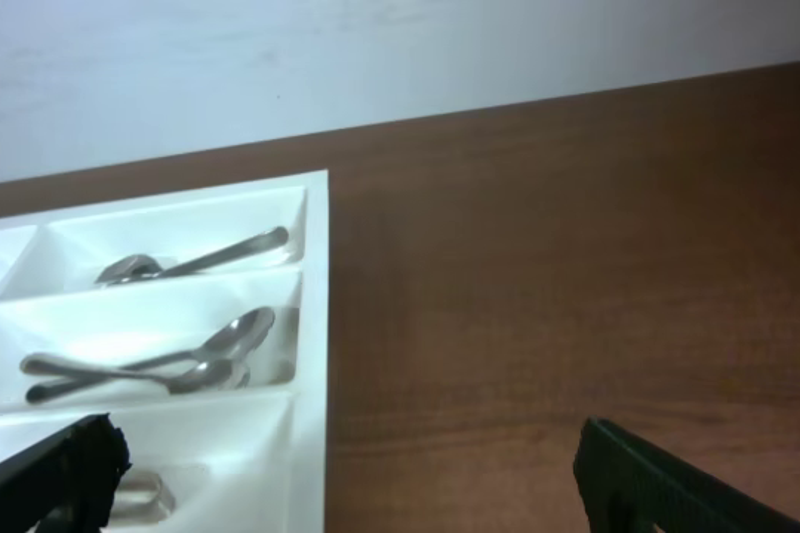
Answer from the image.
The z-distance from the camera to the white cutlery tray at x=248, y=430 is 277 millimeters.
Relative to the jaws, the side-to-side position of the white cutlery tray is 56 millimeters left.
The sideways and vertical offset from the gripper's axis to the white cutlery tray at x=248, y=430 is 56 millimeters left and 131 millimeters down.
